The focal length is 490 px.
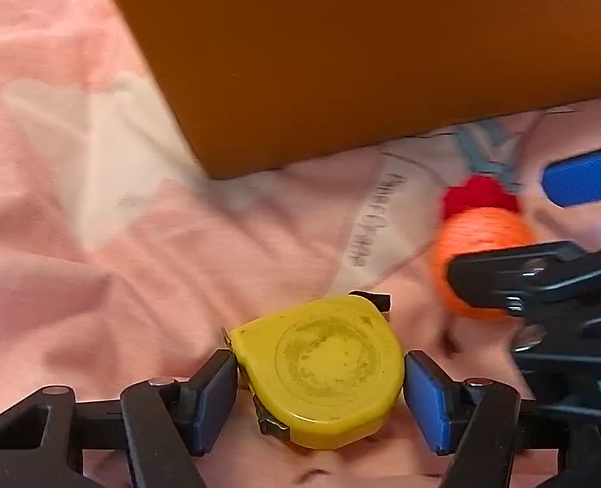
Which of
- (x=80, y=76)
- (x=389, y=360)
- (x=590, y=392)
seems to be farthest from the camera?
(x=80, y=76)

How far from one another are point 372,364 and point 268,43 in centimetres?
11.5

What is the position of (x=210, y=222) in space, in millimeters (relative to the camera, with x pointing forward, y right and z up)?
(208, -39, 9)

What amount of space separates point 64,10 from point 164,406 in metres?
0.30

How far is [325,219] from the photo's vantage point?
0.717ft

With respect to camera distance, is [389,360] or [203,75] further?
[203,75]

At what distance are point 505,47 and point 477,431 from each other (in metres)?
0.17

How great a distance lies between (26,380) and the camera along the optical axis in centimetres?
13.0

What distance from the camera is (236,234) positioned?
20.8 centimetres

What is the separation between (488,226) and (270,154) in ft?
0.35

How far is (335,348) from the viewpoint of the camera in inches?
5.95

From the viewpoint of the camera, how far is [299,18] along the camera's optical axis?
154 millimetres

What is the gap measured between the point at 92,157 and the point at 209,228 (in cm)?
8.0

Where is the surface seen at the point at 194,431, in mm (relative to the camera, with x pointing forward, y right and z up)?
(101, -24, -42)

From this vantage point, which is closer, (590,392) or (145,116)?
(590,392)

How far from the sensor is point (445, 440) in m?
0.10

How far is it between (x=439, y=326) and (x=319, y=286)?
0.05 metres

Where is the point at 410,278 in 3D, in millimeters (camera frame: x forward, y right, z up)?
(207, 47, -15)

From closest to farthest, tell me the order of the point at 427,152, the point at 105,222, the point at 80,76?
1. the point at 105,222
2. the point at 427,152
3. the point at 80,76

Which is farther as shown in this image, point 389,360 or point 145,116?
point 145,116

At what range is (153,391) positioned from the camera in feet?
0.34

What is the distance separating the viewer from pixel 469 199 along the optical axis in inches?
7.00

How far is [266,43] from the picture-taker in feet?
0.53
